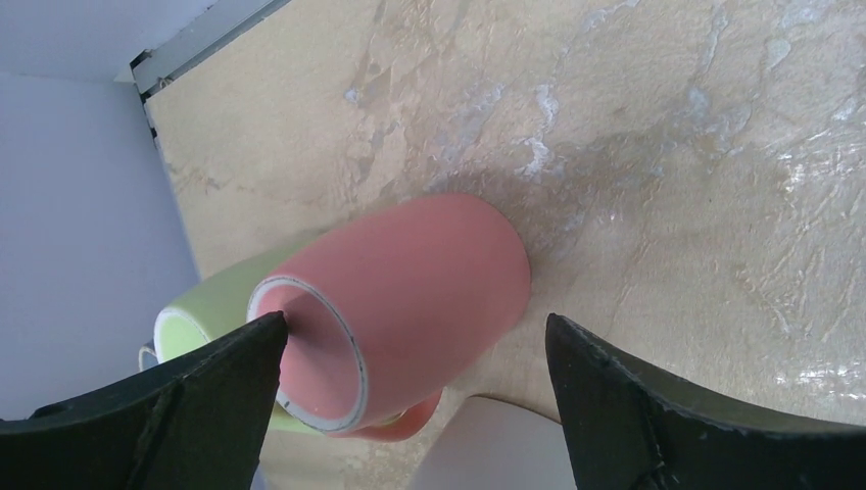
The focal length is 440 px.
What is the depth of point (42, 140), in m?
0.327
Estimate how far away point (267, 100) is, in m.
0.272
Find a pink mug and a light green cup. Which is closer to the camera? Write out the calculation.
Pink mug: at (401, 293), depth ~ 14.6 cm
Light green cup: at (205, 313), depth ~ 18.3 cm
Comparison: 14.6 < 18.3
Closer: pink mug
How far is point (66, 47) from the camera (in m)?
0.307
